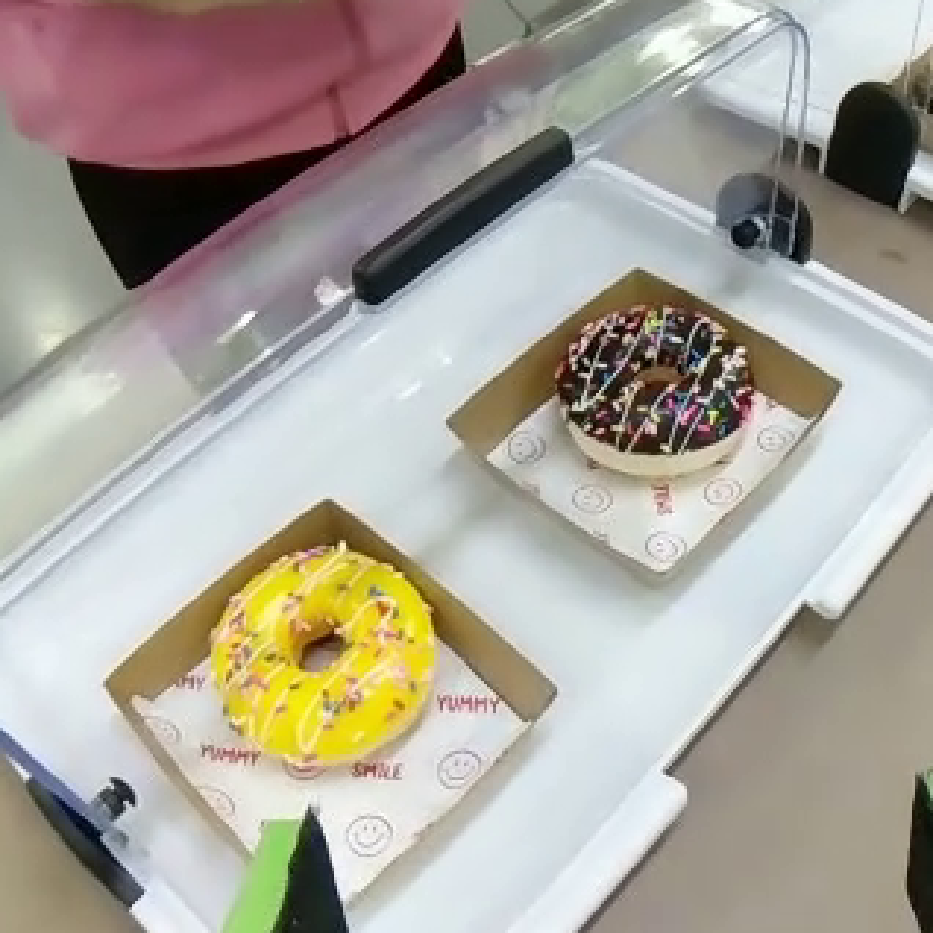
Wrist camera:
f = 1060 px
Question: Suppose the sprinkled donut at 655,388 leans over sideways onto the yellow donut at 330,714. Which side of the sprinkled donut at 655,388 should be propped, left or right, camera's view?
Answer: left

Question: Suppose the image is rotated so its right edge becomes the top edge. Would the yellow donut at 330,714 be above or below the sprinkled donut at 655,388?
Answer: below

